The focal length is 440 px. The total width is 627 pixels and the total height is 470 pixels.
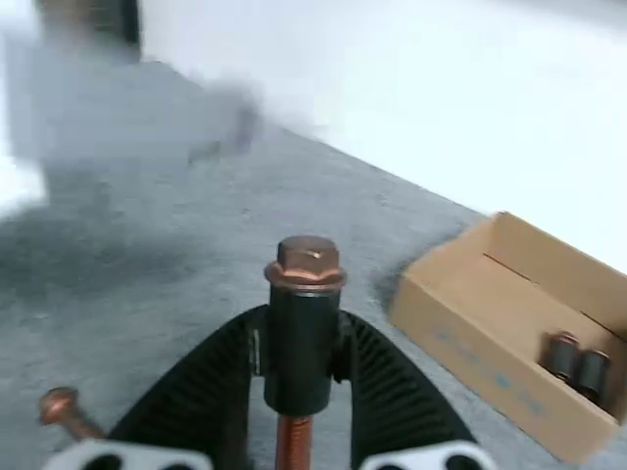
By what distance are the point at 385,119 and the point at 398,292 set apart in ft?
0.863

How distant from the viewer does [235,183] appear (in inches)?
18.77

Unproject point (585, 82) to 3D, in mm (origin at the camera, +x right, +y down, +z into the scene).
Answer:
(228, -133, 386)

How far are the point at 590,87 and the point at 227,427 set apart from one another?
42.5cm

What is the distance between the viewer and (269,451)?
0.248 meters

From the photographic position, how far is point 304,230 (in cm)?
42.3

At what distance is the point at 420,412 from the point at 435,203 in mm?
433

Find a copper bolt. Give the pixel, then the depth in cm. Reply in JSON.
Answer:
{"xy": [306, 262], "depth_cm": 11.1}

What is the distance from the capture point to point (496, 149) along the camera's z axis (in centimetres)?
45.5

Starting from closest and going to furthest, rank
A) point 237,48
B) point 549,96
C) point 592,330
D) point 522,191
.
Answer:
1. point 592,330
2. point 549,96
3. point 522,191
4. point 237,48

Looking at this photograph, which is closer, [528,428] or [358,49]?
[528,428]

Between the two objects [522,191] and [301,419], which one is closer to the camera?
[301,419]

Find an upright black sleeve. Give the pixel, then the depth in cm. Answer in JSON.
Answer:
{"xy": [301, 328], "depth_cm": 11.1}

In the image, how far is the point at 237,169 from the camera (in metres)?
0.502

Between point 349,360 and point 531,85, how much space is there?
392 millimetres

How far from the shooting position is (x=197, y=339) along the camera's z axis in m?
0.304

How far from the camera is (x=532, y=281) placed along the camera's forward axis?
403 mm

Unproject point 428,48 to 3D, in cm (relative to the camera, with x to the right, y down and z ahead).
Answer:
(10.7, -19.2, 45.5)

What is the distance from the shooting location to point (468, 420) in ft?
0.923
